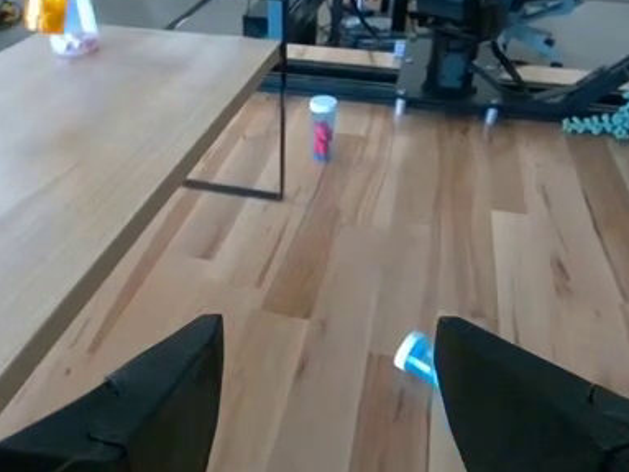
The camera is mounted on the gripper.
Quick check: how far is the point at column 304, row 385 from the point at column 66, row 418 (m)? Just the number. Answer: 0.286
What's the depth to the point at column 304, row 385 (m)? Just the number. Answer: 0.337
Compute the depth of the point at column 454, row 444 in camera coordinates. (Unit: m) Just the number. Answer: 0.309
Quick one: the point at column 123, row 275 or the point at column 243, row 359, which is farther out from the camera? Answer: point at column 123, row 275
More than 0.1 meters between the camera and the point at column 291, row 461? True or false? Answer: true
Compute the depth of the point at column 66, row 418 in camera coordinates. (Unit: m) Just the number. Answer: 0.062
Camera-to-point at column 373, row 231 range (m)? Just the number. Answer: 0.470
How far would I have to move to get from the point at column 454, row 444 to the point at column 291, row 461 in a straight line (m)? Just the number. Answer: 0.095
